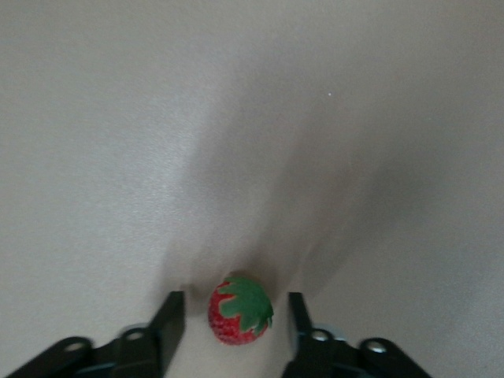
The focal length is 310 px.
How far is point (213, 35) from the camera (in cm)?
14.6
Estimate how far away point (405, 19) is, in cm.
14.5
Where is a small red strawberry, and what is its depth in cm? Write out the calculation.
Location: (240, 310)
Edge pixels: (240, 277), (240, 344)
Size in pixels = 344 - 277 = 67 px
True size ≈ 3.0 cm
Distance from the camera = focal length · true size / size in pixels = 310 · 3.0 / 67 = 13.9 cm
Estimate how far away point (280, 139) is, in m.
0.150
